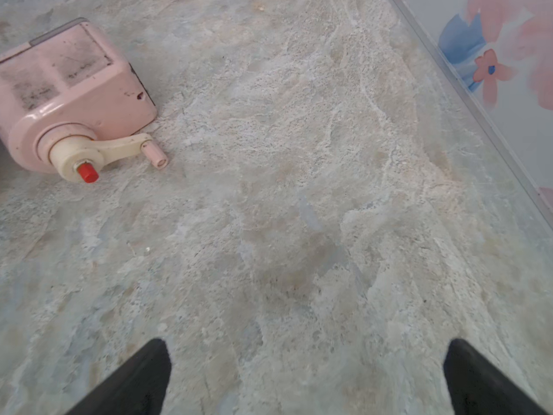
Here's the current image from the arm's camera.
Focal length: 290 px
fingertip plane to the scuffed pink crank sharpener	122mm
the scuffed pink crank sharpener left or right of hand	left
